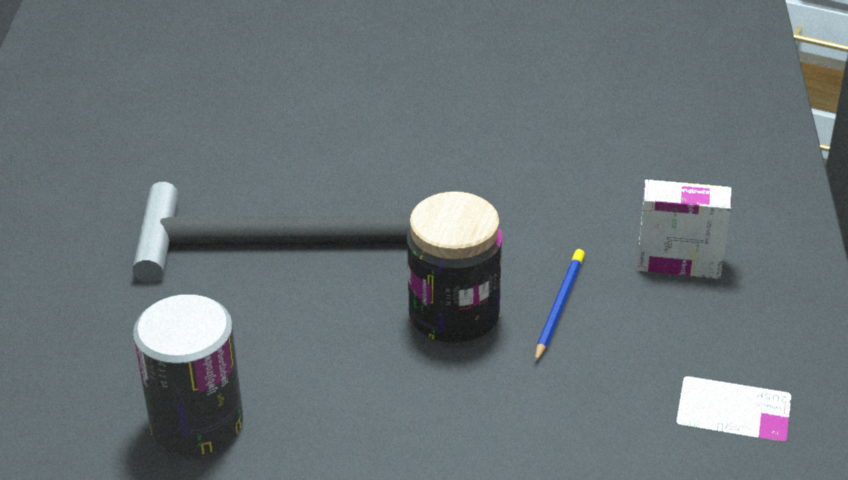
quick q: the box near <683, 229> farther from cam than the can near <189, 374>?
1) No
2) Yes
2)
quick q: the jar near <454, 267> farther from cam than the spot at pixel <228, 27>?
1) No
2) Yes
1)
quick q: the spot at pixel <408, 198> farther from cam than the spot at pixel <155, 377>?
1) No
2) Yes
2)
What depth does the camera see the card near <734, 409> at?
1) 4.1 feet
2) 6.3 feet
1)
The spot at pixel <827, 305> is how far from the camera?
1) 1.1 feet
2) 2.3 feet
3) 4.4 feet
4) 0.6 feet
3)
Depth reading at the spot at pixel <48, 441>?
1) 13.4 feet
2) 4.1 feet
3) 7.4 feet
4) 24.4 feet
2)
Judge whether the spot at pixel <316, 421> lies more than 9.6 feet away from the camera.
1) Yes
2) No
2)
